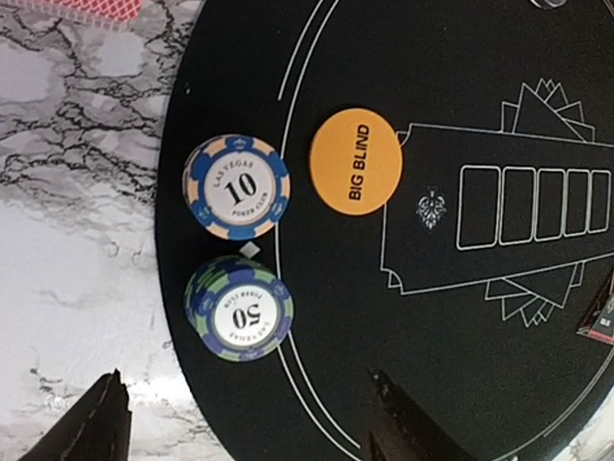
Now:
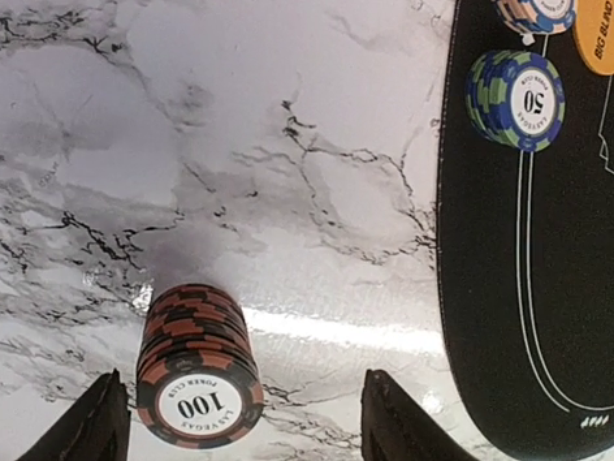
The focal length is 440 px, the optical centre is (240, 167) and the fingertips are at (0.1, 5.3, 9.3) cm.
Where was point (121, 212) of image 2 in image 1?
out of view
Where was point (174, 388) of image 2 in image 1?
out of view
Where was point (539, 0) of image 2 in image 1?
[228, 212]
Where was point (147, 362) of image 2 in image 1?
out of view
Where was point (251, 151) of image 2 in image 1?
[25, 407]
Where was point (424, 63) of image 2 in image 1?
[137, 300]
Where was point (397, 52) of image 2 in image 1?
[107, 302]
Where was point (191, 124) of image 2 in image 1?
out of view
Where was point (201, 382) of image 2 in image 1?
out of view
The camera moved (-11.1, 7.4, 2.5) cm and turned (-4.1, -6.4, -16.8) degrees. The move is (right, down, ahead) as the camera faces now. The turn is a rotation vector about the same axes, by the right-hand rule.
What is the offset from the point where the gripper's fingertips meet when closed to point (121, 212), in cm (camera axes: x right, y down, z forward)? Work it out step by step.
In image 1: out of view, so can't triangulate
Depth by eye ≈ 15.9 cm
Right of the camera = (x − centre x) × depth ÷ focal length = (121 − 240) × 15.9 ÷ 440 = -4.3 cm
Down from the camera = (y − centre y) × depth ÷ focal length = (212 − 167) × 15.9 ÷ 440 = 1.6 cm
From the fingertips = (right, down, depth) − fingertips = (-4.3, 1.6, 15.9) − (0.1, 5.3, 9.3) = (-4.4, -3.7, 6.6) cm
Would closing now pinch that exact spot? no
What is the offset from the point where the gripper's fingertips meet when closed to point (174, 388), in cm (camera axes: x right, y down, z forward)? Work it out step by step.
In image 1: out of view, so can't triangulate
Depth by eye ≈ 12.0 cm
Right of the camera ≈ -2.0 cm
Down from the camera ≈ 6.6 cm
From the fingertips = (right, down, depth) − fingertips = (-2.0, 6.6, 12.0) − (0.1, 5.3, 9.3) = (-2.1, 1.3, 2.7) cm
Would closing now pinch that exact spot? no
